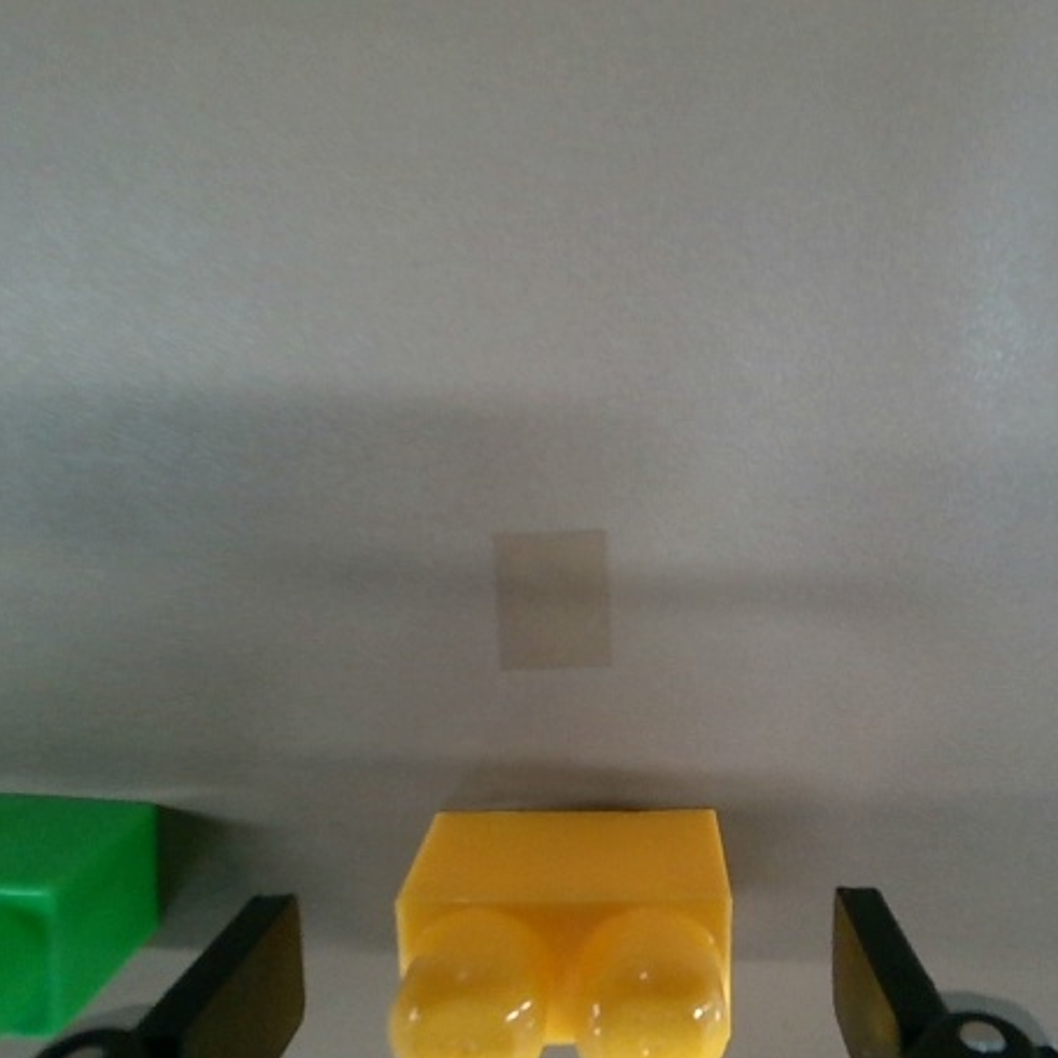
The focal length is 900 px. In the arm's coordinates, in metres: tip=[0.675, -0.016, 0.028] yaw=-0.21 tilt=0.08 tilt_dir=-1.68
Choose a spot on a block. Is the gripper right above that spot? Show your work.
Block: pixel (556, 928)
Spot straight below the gripper: (573, 885)
Error right in the picture ≈ -0.004 m
Error up in the picture ≈ -0.006 m
Picture right, in the arm's axes = (cos(yaw), sin(yaw)) = (cos(-0.21), sin(-0.21)) = (0.978, -0.208)
Picture up, in the arm's axes = (-sin(yaw), cos(yaw)) = (0.208, 0.978)
Move = error right × picture right + error up × picture up = -0.004 × (0.978, -0.208) + (-0.006) × (0.208, 0.978) = (-0.005, -0.005) m
Target = tip + move = (0.675, -0.016) + (-0.005, -0.005) = (0.670, -0.021) m
Distance to move = √((-0.005)² + (-0.005)²) = 0.007 m
Lined up (within 0.02 m)? 0.007 < 0.02, so yes
